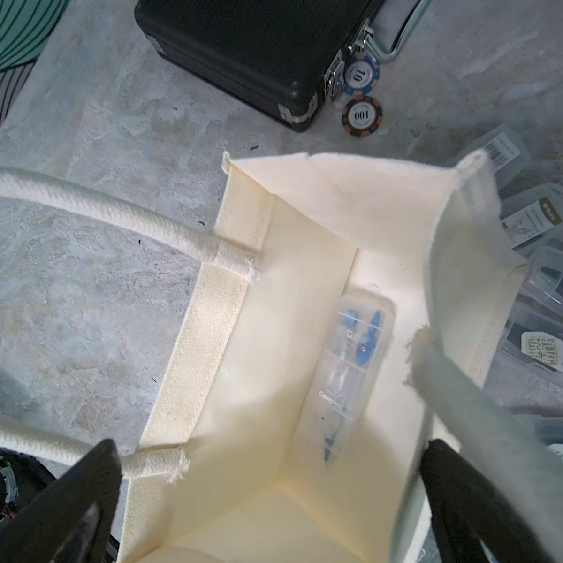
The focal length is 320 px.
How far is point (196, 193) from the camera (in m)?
0.352
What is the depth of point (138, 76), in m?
0.381
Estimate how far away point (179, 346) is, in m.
0.175
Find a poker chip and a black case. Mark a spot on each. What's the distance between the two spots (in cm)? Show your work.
Poker chip: at (361, 118), depth ≈ 33.0 cm
Black case: at (267, 49), depth ≈ 29.0 cm
Offset in the image plane ≈ 10.6 cm
Depth offset = 33.0 - 29.0 = 4.0 cm
Total distance = √(offset in the image plane² + depth offset²) = √(10.6² + 4.0²) = 11.3 cm
